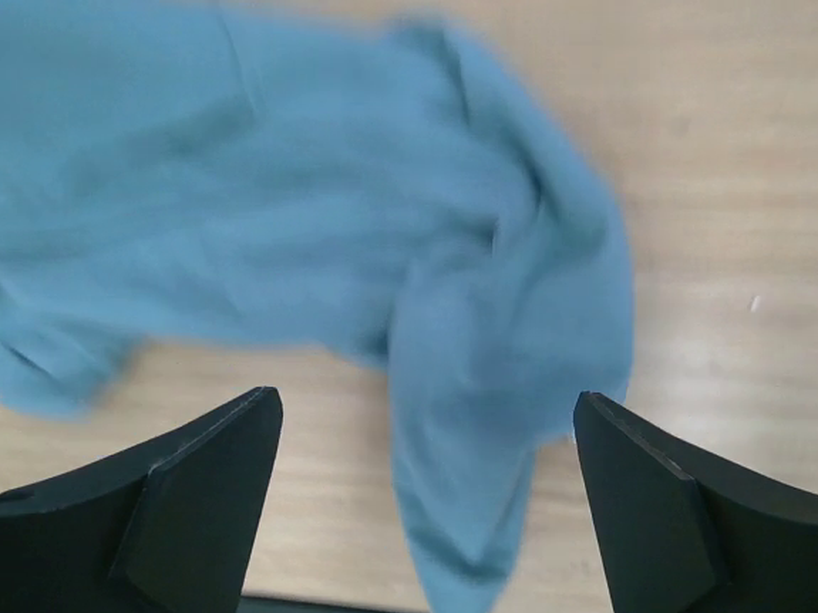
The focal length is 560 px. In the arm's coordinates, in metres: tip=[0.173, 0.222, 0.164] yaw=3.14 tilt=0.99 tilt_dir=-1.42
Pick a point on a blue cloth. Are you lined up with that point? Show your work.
Blue cloth: pixel (212, 174)
Where the gripper would land, going straight down: (485, 402)
Gap right in the image: about -0.146 m
Gap up in the image: about 0.121 m
Image right, in the arm's axes = (cos(yaw), sin(yaw)) = (cos(3.14), sin(3.14)) = (-1.000, 0.002)
Image up, in the arm's axes = (-sin(yaw), cos(yaw)) = (-0.002, -1.000)
Move = gap right * image right + gap up * image up = -0.146 * (-1.000, 0.002) + 0.121 * (-0.002, -1.000) = (0.146, -0.121) m
New position = tip + move = (0.173, 0.222) + (0.146, -0.121) = (0.319, 0.101) m
Length of the move = sqrt(0.146^2 + (-0.121)^2) = 0.190 m
Lined up (within 0.02 m)? 0.190 >= 0.02, so no
